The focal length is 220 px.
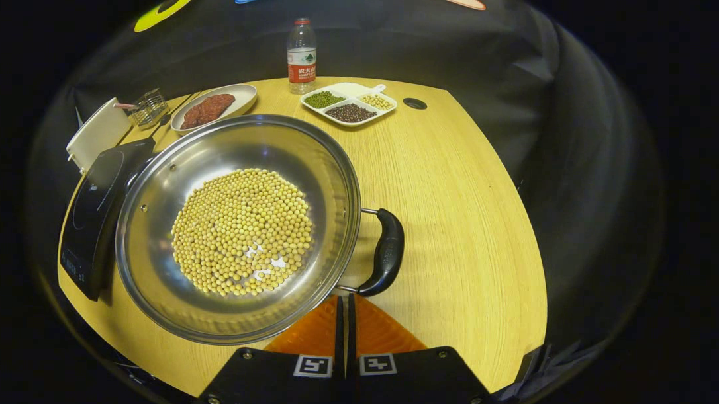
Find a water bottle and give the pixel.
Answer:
(300,54)

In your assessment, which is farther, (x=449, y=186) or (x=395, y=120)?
(x=395, y=120)

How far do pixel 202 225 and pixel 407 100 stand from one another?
0.474 metres

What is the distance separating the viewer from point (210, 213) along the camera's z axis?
0.674ft

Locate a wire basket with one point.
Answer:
(150,106)

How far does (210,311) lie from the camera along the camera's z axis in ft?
0.444

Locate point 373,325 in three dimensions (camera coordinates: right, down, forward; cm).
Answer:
(1.0, 7.8, 10.0)

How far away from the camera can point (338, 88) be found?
404 millimetres

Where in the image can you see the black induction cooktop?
[90, 214]

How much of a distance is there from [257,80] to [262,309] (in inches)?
25.30

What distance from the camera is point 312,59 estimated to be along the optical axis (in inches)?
13.42

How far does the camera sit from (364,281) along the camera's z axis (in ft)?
0.649

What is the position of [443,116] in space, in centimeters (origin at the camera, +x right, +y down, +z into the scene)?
(18.7, -21.1, 40.5)

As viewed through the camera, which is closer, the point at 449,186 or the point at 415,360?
the point at 415,360

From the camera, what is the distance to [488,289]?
0.199m

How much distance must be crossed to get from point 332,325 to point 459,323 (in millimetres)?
161

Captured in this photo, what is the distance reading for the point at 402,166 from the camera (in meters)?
0.296

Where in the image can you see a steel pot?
(313, 161)

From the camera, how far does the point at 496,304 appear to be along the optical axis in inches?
7.38

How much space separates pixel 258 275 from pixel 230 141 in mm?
197

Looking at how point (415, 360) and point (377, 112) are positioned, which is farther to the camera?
point (377, 112)
